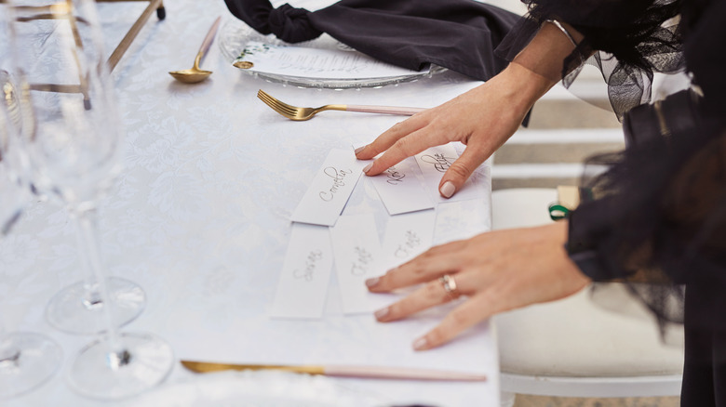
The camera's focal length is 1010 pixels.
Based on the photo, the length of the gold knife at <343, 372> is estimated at 23.5 centimeters.
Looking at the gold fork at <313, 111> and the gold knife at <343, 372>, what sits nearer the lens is the gold knife.
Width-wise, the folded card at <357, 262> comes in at 4.2 centimeters.
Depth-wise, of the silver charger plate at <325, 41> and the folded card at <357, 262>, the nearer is the folded card.
